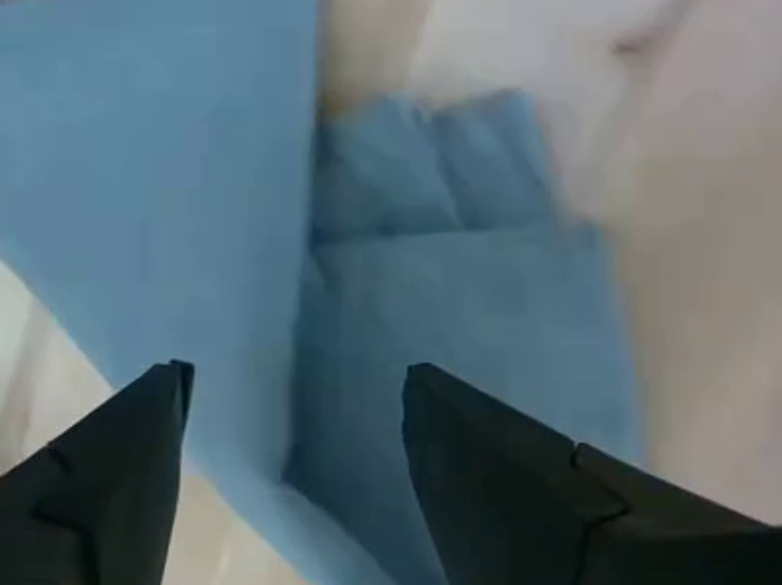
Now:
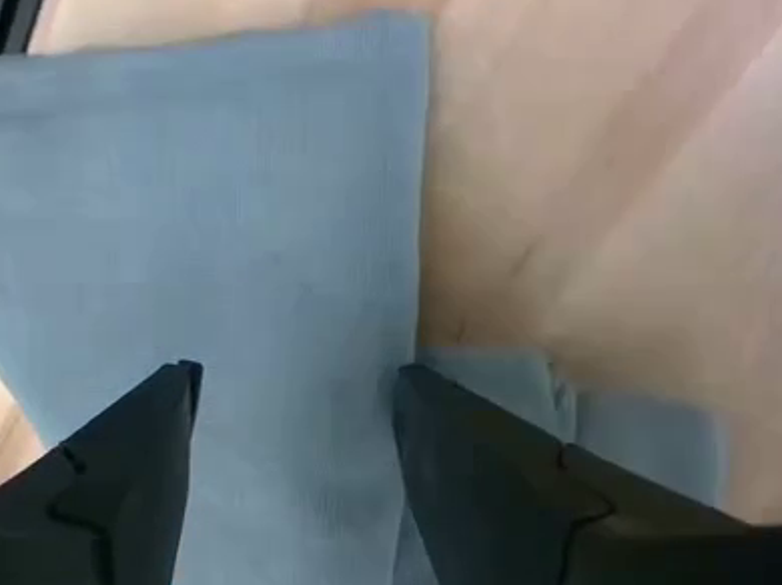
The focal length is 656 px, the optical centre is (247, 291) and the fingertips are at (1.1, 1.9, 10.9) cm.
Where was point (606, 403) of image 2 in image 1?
[458, 120]
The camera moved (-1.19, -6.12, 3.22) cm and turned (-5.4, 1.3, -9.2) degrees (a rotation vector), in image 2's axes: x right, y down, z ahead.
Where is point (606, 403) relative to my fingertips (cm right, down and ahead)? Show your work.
Match in image 1: (458, 120)
Lens distortion: small
Corrected for the turn = (458, 120) rotated by (5.4, -1.3, 9.2) degrees = (477, 90)
Shift in y = 90 − 403 = -313 px
Pixels from centre = 90 − 291 = -201 px
Depth = (focal length × move down − pixels from centre × move ahead) ÷ shift = (656 × (-6.12) − (-201) × 3.22) ÷ (-313) = (-4014.72 − (-647.22)) ÷ (-313) = -3367.5 ÷ (-313) = 10.8 cm
Right of the camera = (x − centre x) × depth ÷ focal length = (606 − 247) × 10.8 ÷ 656 = 5.9 cm
Down from the camera = (y − centre y) × depth ÷ focal length = (403 − 291) × 10.8 ÷ 656 = 1.8 cm
Offset = (right, down, depth) − fingertips = (5.9, 1.8, 10.8) − (1.1, 1.9, 10.9) = (4.8, -0.1, -0.1) cm
Between the fingers? maybe
